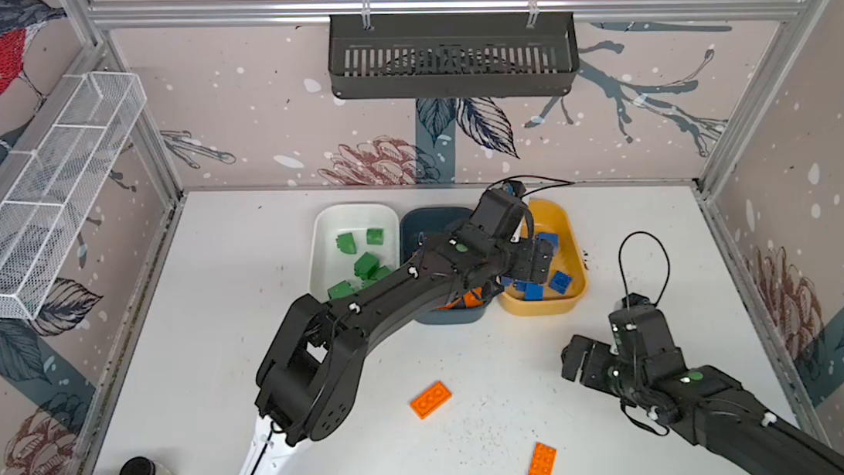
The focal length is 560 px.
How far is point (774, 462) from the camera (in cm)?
51.4
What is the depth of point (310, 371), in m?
0.58
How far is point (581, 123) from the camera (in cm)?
116.6
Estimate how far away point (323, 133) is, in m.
1.18
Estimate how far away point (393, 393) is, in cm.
92.8
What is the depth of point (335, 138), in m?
1.18
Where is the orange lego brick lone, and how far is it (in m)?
(543, 458), 0.856 m
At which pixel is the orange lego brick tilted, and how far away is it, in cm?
(436, 395), 92.0 cm
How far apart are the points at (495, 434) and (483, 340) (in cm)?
16.9
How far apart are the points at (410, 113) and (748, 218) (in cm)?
71.3
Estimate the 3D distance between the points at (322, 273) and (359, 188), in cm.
25.7
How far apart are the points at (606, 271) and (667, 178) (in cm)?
34.4
